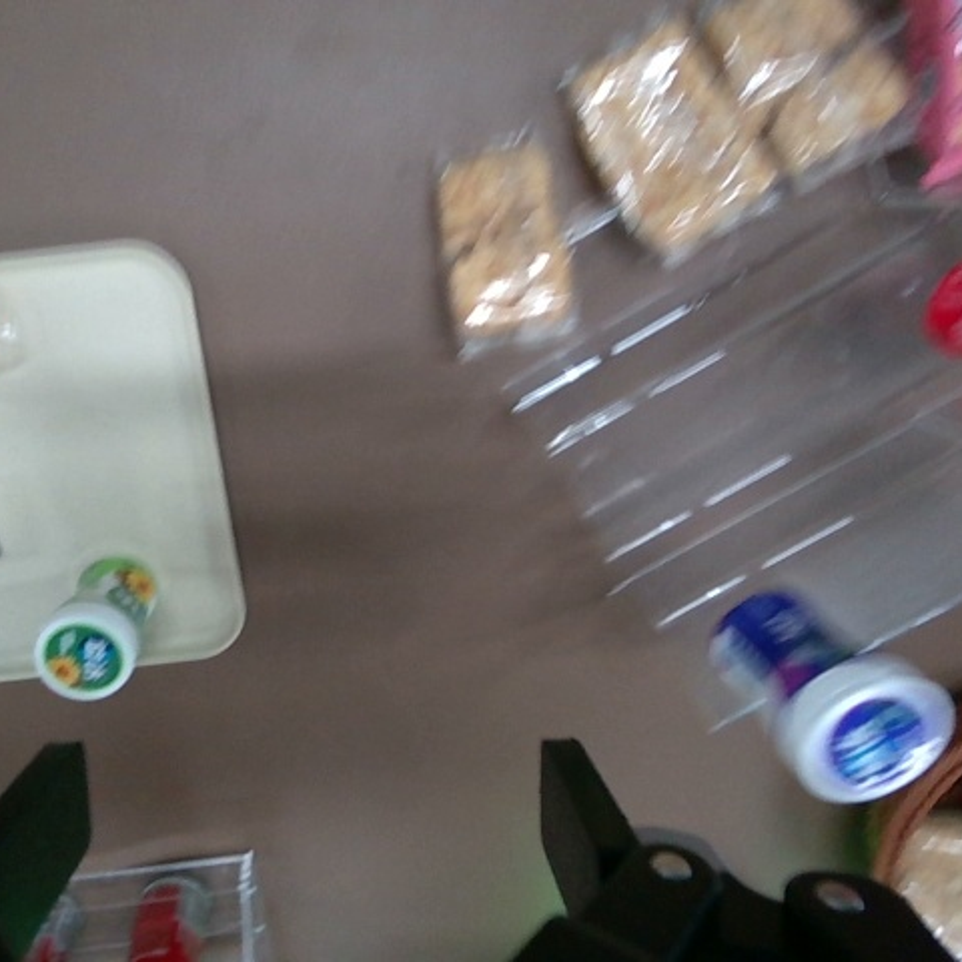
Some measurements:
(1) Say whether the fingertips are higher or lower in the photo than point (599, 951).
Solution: higher
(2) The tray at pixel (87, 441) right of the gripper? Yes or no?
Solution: no
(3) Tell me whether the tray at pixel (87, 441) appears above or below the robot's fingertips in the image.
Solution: above
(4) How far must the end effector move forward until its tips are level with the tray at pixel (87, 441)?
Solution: 32.7 cm
